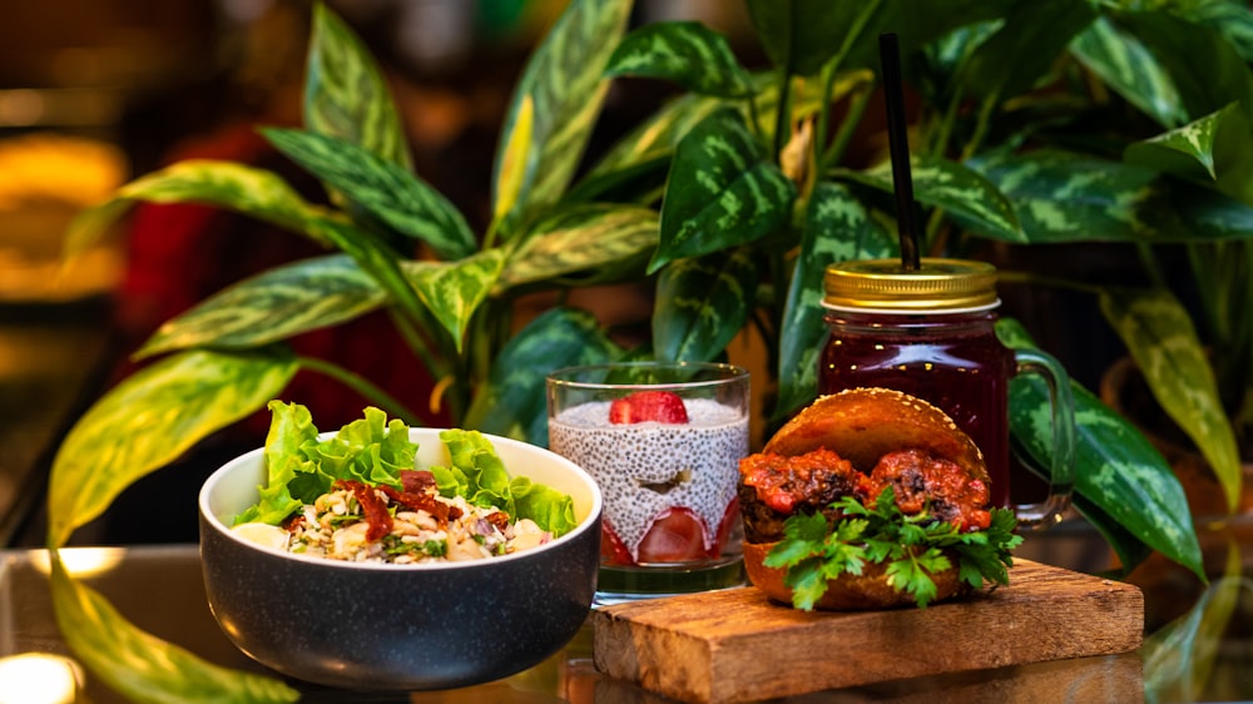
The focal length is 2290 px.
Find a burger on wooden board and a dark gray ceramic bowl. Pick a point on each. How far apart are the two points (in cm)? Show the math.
Burger on wooden board: at (872, 506), depth ≈ 89.2 cm
Dark gray ceramic bowl: at (402, 598), depth ≈ 84.7 cm
Offset in the image plane ≈ 18.1 cm
Depth offset = 89.2 − 84.7 = 4.5 cm
Straight-line distance = √(offset in the image plane² + depth offset²) = √(18.1² + 4.5²) = 18.7 cm
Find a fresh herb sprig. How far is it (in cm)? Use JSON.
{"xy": [890, 549], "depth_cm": 87.8}
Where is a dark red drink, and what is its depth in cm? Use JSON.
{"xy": [944, 358], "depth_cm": 97.4}
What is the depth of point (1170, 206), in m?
1.088
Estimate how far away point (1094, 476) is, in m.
1.059
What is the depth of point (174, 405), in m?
1.129
